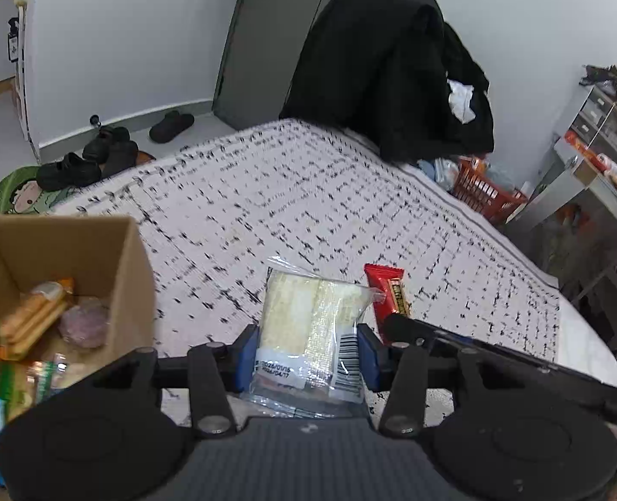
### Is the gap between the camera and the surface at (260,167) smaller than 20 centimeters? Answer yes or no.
No

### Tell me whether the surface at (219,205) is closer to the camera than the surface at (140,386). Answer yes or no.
No

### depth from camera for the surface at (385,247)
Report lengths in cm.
39.0 centimeters

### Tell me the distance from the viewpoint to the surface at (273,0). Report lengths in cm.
100.9 centimeters

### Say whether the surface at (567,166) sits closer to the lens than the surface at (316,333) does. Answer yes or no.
No

